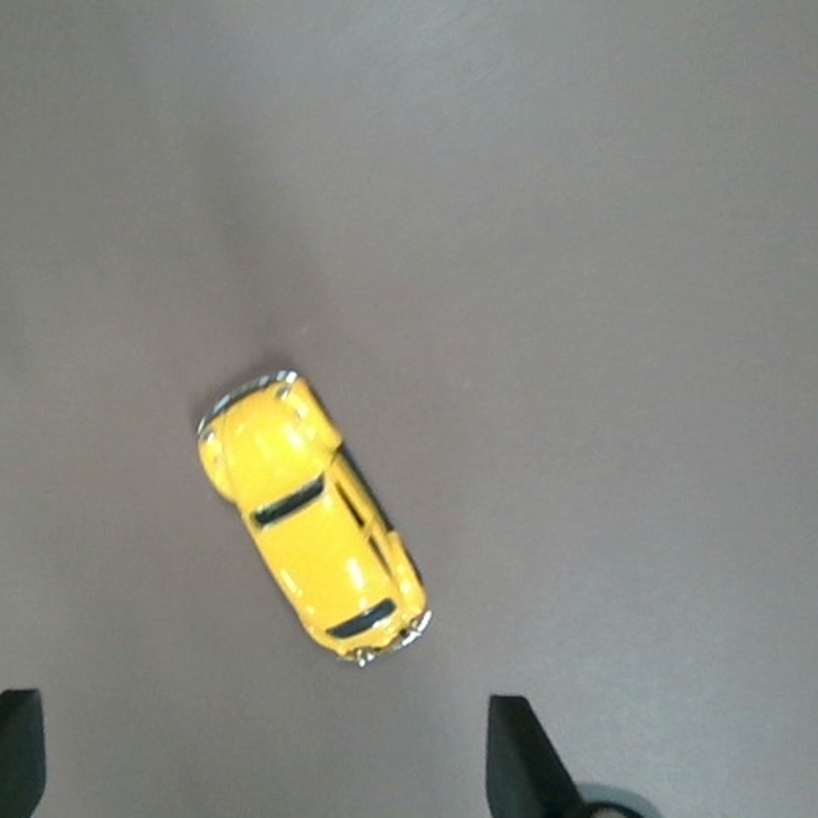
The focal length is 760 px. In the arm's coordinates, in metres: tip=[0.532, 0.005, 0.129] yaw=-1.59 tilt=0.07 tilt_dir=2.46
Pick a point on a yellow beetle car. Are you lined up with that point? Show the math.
Yellow beetle car: pixel (316, 518)
Going straight down, the gripper lands at: (299, 568)
Offset right in the image ~ 0.007 m
Offset up in the image ~ 0.017 m
Image right, in the arm's axes = (cos(yaw), sin(yaw)) = (cos(-1.59), sin(-1.59)) = (-0.019, -1.000)
Image up, in the arm's axes = (-sin(yaw), cos(yaw)) = (1.000, -0.019)
Move = offset right * image right + offset up * image up = 0.007 * (-0.019, -1.000) + 0.017 * (1.000, -0.019) = (0.017, -0.007) m
Target = tip + move = (0.532, 0.005) + (0.017, -0.007) = (0.549, -0.002) m
Distance to move = sqrt(0.017**2 + (-0.007)**2) = 0.018 m
Lined up (within 0.02 m)? 0.018 < 0.02, so yes
